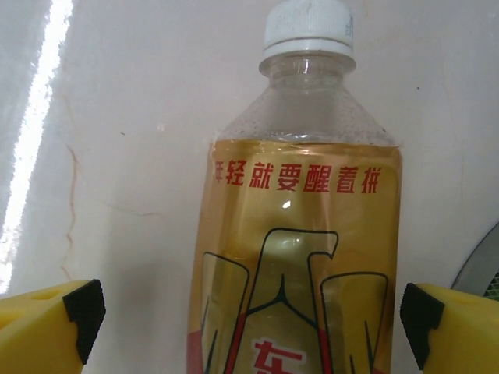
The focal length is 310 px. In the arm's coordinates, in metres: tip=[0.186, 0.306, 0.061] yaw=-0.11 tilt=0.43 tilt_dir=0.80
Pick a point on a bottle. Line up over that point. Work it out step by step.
Bottle: pixel (293, 278)
Spot straight below the gripper: (252, 296)
Offset right in the image ≈ 0.007 m
Offset up in the image ≈ 0.012 m
Image right, in the arm's axes = (cos(yaw), sin(yaw)) = (cos(-0.11), sin(-0.11)) = (0.994, -0.110)
Image up, in the arm's axes = (-sin(yaw), cos(yaw)) = (0.110, 0.994)
Move = offset right × image right + offset up × image up = 0.007 × (0.994, -0.110) + 0.012 × (0.110, 0.994) = (0.008, 0.011) m
Target = tip + move = (0.186, 0.306) + (0.008, 0.011) = (0.194, 0.317) m
Distance to move = √(0.008² + 0.011²) = 0.014 m
Already lined up (within 0.02 m)? 0.014 < 0.02, so yes
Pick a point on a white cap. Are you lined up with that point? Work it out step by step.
White cap: pixel (300, 25)
Spot straight below the gripper: (252, 296)
Offset right in the image ≈ 0.016 m
Offset up in the image ≈ 0.082 m
Image right, in the arm's axes = (cos(yaw), sin(yaw)) = (cos(-0.11), sin(-0.11)) = (0.994, -0.110)
Image up, in the arm's axes = (-sin(yaw), cos(yaw)) = (0.110, 0.994)
Move = offset right × image right + offset up × image up = 0.016 × (0.994, -0.110) + 0.082 × (0.110, 0.994) = (0.025, 0.080) m
Target = tip + move = (0.186, 0.306) + (0.025, 0.080) = (0.211, 0.386) m
Distance to move = √(0.025² + 0.080²) = 0.084 m
Lined up (within 0.02 m)? 0.084 ≥ 0.02, so no
